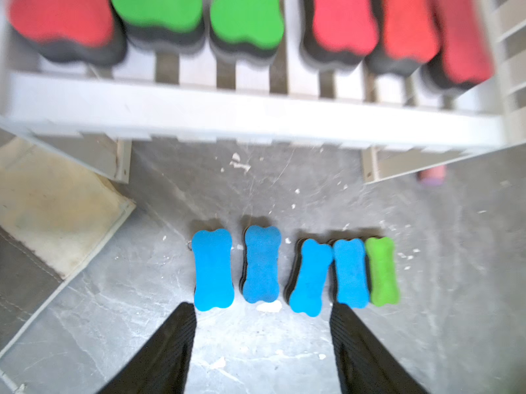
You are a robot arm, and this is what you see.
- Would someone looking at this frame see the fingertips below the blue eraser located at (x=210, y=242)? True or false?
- true
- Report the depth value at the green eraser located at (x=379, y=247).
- approx. 10.0 inches
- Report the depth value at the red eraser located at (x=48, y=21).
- approx. 3.5 inches
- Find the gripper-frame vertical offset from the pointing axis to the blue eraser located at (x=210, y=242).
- down: 2.1 inches
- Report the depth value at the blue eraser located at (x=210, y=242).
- approx. 8.6 inches
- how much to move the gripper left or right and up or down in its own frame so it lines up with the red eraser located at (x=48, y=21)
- left: 3.3 inches, up: 4.1 inches
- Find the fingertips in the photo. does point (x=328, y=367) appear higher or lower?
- lower
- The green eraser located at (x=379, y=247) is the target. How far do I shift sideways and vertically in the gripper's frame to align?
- right: 5.5 inches, down: 3.2 inches
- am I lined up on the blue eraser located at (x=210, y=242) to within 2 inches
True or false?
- false
